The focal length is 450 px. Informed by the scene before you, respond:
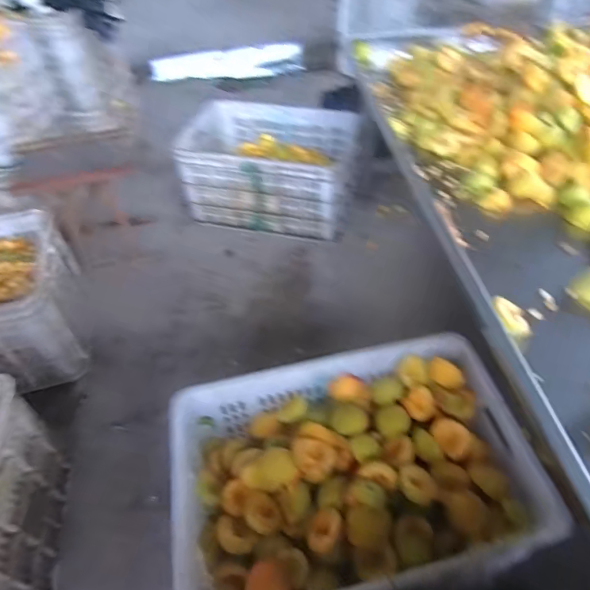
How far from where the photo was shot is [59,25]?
1348mm

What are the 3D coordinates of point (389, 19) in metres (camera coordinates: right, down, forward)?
(0.423, -1.208, 1.982)

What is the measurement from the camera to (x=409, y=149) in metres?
0.991

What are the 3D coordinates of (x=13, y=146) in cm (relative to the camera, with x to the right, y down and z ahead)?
(-76.8, -40.6, 130.1)

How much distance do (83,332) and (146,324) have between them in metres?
0.146

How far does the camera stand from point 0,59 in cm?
125.0

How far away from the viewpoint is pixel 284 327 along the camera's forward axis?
1.143 meters

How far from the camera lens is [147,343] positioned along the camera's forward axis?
1161 mm

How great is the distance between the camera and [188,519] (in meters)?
0.625

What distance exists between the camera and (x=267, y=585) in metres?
0.605

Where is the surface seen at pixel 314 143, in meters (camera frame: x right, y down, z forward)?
(0.069, -0.491, 1.471)

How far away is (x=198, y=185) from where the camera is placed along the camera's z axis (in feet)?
4.599

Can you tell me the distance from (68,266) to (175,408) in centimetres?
65.4

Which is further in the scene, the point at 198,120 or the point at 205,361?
the point at 198,120

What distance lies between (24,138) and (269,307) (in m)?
0.830

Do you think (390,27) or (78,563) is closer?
(78,563)

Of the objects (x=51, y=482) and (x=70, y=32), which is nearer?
(x=51, y=482)

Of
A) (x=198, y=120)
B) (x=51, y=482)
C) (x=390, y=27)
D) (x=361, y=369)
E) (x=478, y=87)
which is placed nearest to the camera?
(x=361, y=369)

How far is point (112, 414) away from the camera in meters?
1.058

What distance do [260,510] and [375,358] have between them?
1.014 feet

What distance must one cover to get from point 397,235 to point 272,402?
2.488ft

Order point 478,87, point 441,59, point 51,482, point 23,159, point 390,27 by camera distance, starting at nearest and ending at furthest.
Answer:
point 51,482 < point 478,87 < point 441,59 < point 23,159 < point 390,27

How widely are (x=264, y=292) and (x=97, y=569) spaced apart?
28.68 inches
